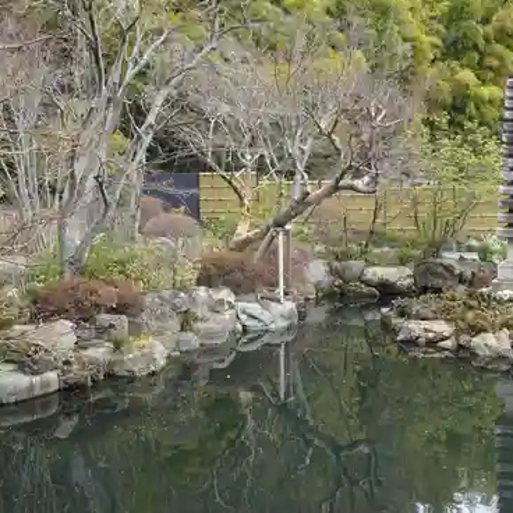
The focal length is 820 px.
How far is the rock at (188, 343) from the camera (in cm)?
1082.0
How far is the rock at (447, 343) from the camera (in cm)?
1070.3
